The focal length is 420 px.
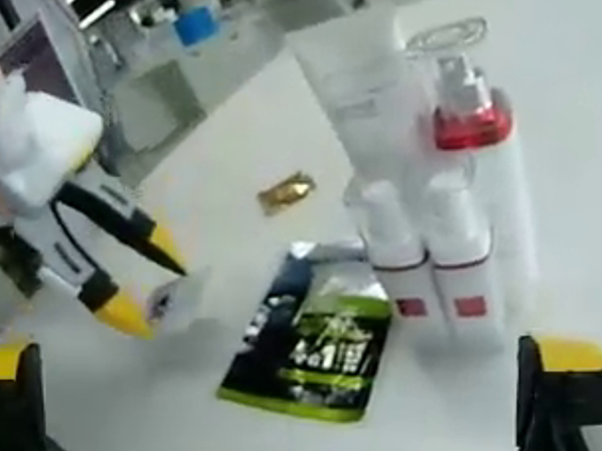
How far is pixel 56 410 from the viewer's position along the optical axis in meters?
0.332

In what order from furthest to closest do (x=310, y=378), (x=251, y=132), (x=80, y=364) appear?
(x=251, y=132) > (x=80, y=364) > (x=310, y=378)

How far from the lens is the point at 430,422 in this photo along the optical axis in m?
0.205

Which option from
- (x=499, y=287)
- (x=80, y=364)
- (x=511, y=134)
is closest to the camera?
(x=511, y=134)

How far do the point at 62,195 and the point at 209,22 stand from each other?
2.979m

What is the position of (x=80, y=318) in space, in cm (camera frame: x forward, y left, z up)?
(45.4, 26.3, -12.2)

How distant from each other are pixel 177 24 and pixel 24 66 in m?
2.551

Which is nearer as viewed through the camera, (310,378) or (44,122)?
(44,122)

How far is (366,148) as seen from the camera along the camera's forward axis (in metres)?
0.210

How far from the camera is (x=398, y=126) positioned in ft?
0.642

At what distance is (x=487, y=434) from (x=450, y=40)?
192 millimetres

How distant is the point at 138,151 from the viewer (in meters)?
3.536

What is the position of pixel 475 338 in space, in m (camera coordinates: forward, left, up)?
(0.210, -0.094, -0.064)

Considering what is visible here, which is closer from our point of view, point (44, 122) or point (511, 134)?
point (511, 134)

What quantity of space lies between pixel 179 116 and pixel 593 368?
3.799 meters

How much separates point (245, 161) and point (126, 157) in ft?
10.722

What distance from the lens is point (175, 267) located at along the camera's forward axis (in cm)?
34.4

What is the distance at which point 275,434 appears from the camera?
0.791 ft

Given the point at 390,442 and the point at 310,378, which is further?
the point at 310,378

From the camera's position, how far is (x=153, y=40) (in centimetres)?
310.7

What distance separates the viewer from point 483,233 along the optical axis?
0.172 meters

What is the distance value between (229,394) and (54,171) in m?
0.190

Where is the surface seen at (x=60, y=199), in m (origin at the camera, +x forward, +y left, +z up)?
(0.285, 0.183, 0.015)
